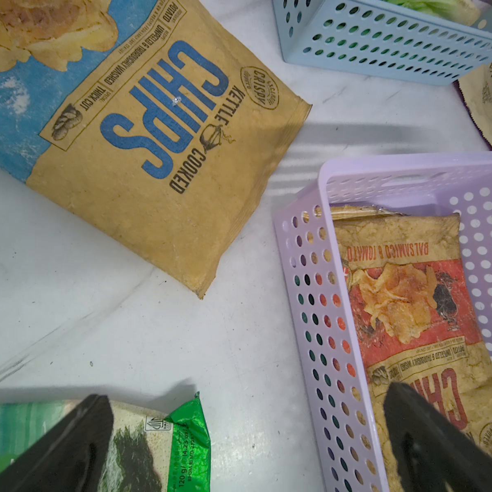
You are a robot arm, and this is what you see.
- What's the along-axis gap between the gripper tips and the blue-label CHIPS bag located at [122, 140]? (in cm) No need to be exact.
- ~14 centimetres
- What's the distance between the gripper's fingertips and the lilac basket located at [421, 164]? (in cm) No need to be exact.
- ~22 centimetres
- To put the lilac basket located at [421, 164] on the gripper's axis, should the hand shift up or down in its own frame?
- Up
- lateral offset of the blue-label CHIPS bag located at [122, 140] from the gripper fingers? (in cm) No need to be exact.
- Left: 8 centimetres
